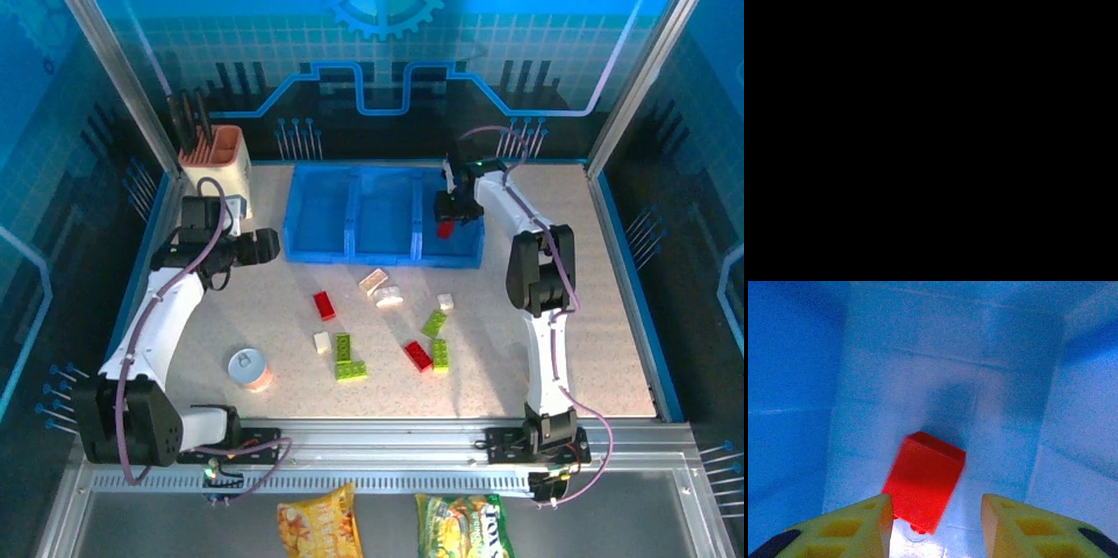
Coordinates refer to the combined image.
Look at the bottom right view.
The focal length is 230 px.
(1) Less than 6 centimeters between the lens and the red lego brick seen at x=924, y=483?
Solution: No.
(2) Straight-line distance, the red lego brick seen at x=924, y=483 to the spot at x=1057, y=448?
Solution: Approx. 7.0 centimeters.
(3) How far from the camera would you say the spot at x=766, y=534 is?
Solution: Approx. 10.1 centimeters.
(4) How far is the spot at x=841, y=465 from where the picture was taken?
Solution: Approx. 14.2 centimeters.
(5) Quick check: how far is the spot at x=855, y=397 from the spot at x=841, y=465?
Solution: Approx. 4.4 centimeters.
